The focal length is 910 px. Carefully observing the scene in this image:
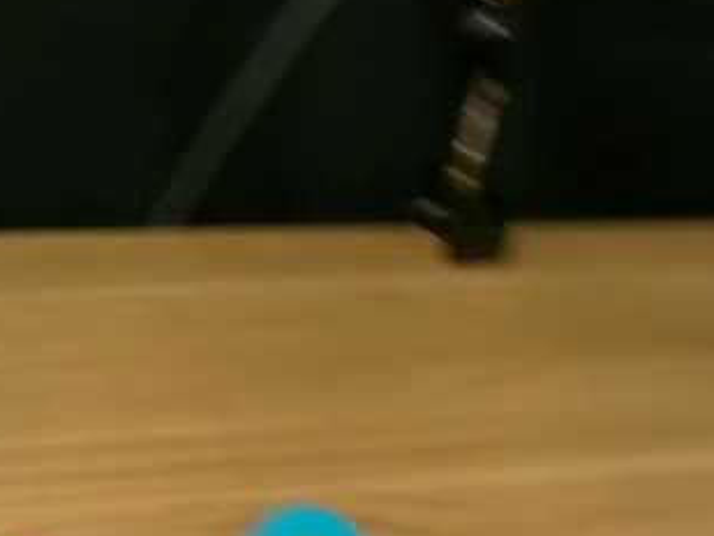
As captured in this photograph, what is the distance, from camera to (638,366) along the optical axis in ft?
2.006

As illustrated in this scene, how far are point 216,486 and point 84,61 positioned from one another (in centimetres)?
31.4

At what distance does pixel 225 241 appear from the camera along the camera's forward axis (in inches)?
25.56

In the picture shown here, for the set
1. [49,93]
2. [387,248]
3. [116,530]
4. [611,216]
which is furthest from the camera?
[611,216]

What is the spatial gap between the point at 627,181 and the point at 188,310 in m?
0.459

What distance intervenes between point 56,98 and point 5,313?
0.161 meters

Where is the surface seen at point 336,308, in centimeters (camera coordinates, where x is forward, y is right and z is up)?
(60.9, -1.5, -2.8)

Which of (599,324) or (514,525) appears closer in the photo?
(514,525)

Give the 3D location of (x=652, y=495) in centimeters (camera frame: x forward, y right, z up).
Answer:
(52.3, 16.3, -12.8)

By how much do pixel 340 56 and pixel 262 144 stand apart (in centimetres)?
8.3

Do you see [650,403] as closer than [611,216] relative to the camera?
Yes

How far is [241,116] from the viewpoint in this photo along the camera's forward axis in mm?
663

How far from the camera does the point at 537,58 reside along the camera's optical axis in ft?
2.570

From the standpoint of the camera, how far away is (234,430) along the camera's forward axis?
50.8 cm

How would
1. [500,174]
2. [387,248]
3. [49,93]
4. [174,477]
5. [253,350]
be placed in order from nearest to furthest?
[174,477]
[253,350]
[49,93]
[387,248]
[500,174]

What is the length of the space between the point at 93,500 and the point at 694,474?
0.340m

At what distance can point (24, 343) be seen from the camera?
1.753 ft

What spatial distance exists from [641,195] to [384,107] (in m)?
0.304

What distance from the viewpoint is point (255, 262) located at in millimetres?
635

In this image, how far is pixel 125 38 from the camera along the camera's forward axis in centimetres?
61.4

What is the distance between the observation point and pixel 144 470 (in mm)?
473

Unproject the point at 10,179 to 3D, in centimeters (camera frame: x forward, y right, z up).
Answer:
(64.2, -25.3, 6.6)

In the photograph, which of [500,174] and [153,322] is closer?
[153,322]
